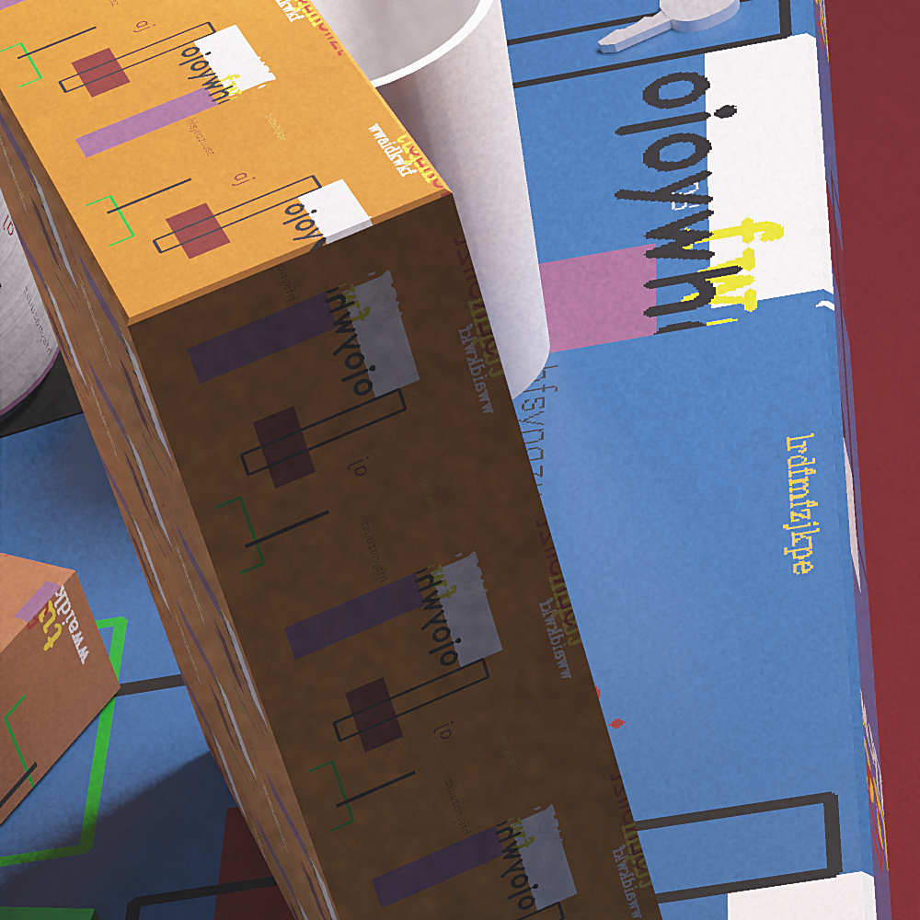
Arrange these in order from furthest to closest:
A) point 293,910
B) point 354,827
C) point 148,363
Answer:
point 293,910
point 354,827
point 148,363

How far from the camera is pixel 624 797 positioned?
0.699 m

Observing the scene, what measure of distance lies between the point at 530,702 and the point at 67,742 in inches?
8.50

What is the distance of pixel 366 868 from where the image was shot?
0.687 metres

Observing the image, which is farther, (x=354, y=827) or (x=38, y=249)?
(x=38, y=249)

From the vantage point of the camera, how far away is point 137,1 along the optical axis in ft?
2.270

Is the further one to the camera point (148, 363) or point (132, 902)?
point (132, 902)

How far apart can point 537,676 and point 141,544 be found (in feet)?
0.478

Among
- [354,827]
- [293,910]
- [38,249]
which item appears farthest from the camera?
[293,910]

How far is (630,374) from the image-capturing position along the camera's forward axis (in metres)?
0.933

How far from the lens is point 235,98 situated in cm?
65.8

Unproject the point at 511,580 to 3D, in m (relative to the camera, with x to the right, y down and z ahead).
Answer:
(0.009, 0.020, 0.666)

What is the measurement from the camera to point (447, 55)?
0.871 metres

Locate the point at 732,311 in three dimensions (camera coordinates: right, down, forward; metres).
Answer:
(0.065, -0.035, 0.943)

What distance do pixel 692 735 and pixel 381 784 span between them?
0.162 m

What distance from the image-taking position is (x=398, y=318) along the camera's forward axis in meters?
0.631

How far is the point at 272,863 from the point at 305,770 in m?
0.141

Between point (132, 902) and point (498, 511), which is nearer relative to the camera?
point (498, 511)

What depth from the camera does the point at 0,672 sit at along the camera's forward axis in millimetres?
848

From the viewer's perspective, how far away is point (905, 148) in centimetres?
234.6

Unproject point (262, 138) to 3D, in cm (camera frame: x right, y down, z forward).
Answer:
(-3.2, -5.2, 64.6)

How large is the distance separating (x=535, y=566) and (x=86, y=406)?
15.3cm

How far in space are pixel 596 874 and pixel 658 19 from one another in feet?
1.287
